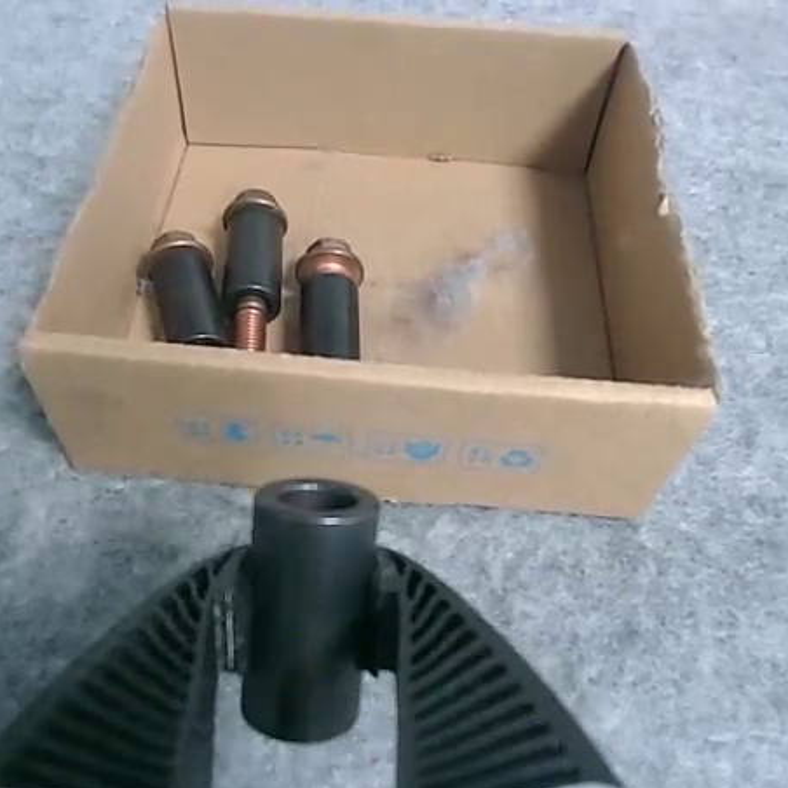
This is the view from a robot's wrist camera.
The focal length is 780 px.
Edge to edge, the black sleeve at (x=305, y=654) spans 19 millimetres.
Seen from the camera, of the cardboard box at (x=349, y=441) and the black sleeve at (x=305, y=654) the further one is the cardboard box.
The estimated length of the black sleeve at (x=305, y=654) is 40 millimetres.
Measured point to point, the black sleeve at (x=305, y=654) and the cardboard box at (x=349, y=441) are 75 millimetres apart.
